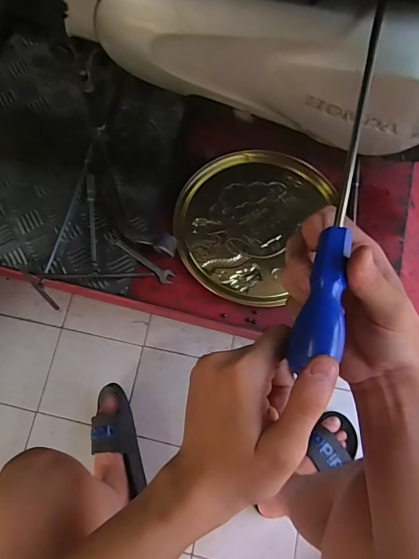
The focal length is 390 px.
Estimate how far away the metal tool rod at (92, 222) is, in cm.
61.5
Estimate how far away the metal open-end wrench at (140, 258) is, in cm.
60.0
